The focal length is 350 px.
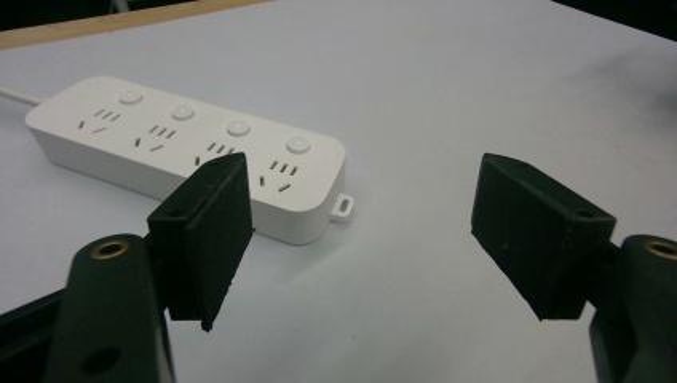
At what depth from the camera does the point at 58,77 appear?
1.021 feet

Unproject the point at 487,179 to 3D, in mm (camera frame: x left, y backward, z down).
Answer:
(-44, -103, -4)

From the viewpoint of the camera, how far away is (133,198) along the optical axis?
0.222 m

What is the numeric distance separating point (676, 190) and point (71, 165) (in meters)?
0.436

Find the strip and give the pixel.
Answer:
(192, 150)

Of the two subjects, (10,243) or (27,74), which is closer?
(10,243)

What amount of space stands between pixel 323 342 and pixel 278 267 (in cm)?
4.9

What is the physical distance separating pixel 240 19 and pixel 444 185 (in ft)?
1.114

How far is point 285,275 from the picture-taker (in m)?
0.193

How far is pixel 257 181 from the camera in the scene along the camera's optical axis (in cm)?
19.8

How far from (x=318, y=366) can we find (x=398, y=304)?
0.052 metres

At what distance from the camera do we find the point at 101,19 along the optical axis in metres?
0.423

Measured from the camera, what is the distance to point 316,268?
197 mm

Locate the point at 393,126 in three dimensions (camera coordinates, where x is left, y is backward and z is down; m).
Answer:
(-0.047, -0.296, -0.055)

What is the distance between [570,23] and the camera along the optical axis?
0.502 metres

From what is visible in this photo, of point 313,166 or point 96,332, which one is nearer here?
point 96,332

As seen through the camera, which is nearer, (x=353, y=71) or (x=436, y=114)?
(x=436, y=114)

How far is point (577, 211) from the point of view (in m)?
0.076
